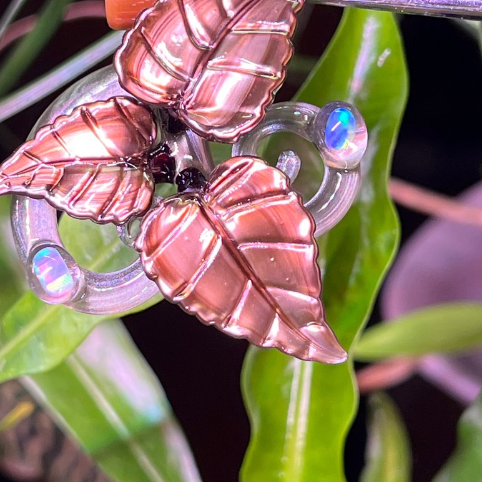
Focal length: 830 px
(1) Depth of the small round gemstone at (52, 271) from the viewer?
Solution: approximately 8.1 cm
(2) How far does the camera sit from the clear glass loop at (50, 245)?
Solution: approximately 8.3 cm
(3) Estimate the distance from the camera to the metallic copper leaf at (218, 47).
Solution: approximately 7.6 cm
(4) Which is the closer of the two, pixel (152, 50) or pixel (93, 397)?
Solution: pixel (152, 50)
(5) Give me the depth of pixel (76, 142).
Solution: approximately 7.7 cm
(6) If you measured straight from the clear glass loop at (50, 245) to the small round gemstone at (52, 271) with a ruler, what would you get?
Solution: approximately 0.3 cm
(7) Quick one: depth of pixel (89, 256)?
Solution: approximately 10.4 cm
